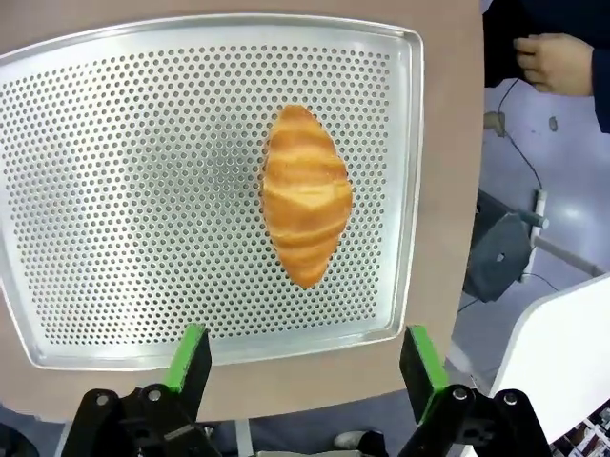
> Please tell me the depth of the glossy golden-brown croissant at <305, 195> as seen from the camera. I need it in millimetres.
238 millimetres
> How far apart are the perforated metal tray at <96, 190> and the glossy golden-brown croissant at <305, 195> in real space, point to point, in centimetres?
17.4 centimetres
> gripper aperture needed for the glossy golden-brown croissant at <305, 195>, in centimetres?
6.7 centimetres
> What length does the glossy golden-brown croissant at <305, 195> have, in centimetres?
14.2 centimetres
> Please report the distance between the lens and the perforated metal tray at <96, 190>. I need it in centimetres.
24.9 centimetres
